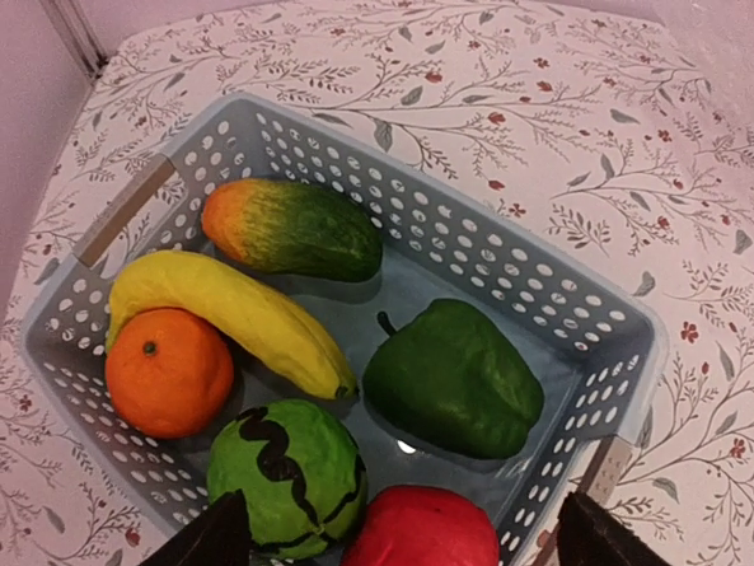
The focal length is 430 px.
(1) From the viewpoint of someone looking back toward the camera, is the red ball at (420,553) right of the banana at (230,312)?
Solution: No
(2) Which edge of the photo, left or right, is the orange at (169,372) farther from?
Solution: Right
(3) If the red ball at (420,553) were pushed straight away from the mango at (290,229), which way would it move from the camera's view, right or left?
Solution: Right
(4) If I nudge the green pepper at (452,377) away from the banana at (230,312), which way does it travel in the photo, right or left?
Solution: Right
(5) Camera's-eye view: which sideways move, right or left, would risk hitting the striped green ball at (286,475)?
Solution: Left
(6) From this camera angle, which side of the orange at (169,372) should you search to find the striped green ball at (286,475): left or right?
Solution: Right
